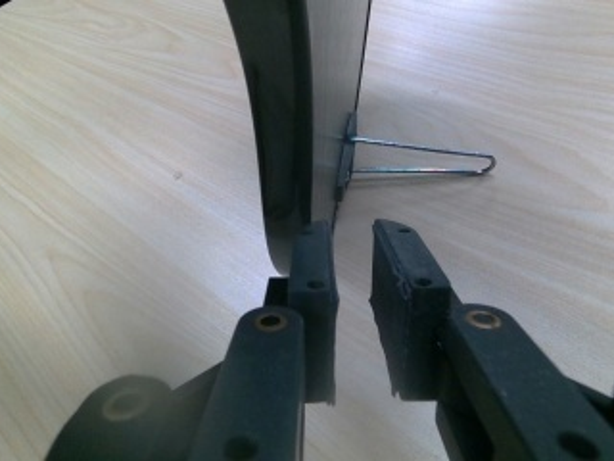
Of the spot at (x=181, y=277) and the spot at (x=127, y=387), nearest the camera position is the spot at (x=127, y=387).
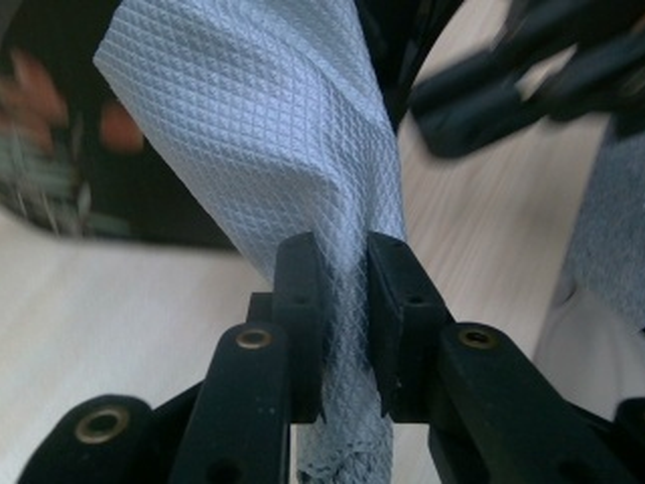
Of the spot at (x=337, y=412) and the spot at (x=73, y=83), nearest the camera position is the spot at (x=337, y=412).
